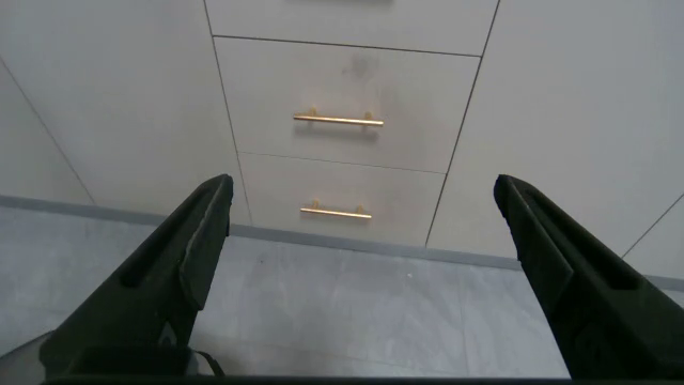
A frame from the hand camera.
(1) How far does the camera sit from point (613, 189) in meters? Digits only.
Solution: 0.690
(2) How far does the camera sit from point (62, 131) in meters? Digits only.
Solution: 0.744
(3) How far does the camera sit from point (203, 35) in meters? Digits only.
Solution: 0.552
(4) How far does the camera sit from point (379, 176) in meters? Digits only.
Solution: 0.729
